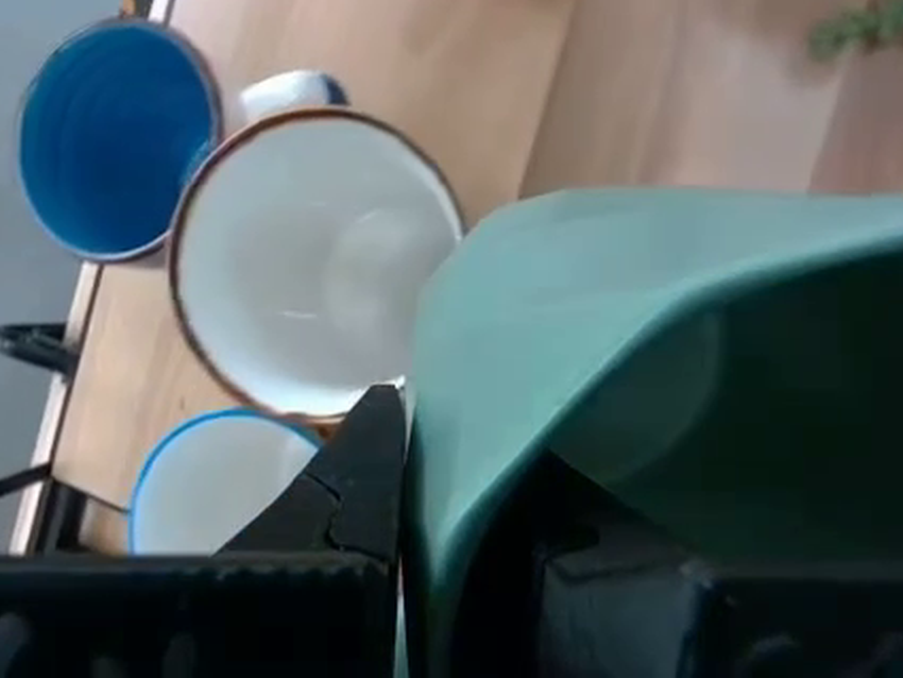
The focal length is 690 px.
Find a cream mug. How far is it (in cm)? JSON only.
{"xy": [315, 251], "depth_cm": 20.7}
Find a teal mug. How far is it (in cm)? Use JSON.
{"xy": [744, 402], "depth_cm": 13.7}
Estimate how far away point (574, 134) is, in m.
0.337
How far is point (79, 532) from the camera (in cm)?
40.9
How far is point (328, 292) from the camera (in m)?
0.210
